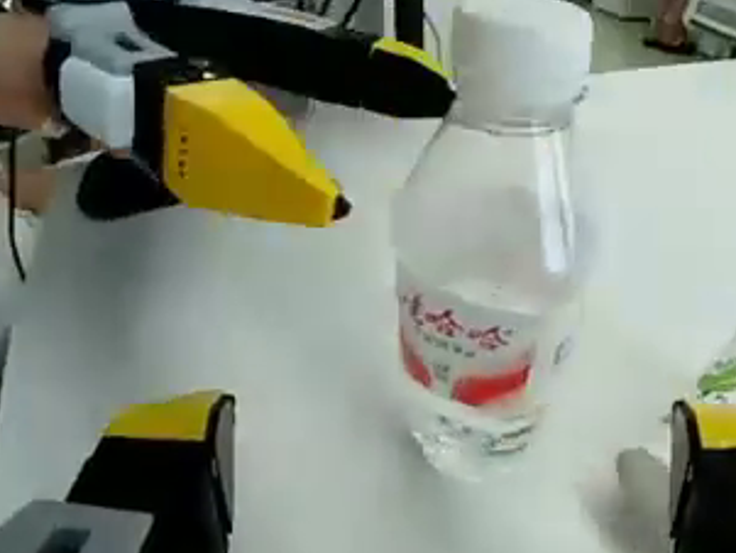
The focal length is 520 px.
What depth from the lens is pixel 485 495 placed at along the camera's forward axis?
194mm

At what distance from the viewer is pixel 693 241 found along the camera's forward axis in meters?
0.295

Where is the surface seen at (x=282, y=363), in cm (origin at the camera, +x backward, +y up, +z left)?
(-25.3, -4.4, 4.3)

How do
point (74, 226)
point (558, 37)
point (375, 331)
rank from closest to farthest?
1. point (558, 37)
2. point (375, 331)
3. point (74, 226)

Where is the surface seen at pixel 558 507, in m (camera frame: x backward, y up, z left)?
(-0.184, -0.097, -0.072)

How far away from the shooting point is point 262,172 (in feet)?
0.328

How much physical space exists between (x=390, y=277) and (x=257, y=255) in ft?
0.276

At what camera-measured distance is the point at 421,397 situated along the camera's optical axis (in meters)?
0.171

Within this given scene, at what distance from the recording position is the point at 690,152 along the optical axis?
38.0cm

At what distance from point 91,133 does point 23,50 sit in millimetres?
73

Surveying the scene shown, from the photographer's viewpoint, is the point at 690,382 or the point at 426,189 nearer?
the point at 426,189

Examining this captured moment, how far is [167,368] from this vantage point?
0.824 feet

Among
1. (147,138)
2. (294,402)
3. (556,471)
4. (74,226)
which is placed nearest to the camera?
(147,138)

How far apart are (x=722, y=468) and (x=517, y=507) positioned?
12.2cm

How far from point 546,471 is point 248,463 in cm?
12.5

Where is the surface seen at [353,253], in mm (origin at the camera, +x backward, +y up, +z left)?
(-312, 14, 9)

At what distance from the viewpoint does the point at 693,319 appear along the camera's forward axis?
246mm

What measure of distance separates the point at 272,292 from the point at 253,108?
0.194 metres

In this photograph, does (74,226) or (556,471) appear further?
(74,226)

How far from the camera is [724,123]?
42.1 centimetres

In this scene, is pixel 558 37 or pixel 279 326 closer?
pixel 558 37

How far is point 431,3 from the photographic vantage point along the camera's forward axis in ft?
5.521

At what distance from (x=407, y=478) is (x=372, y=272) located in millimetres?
129
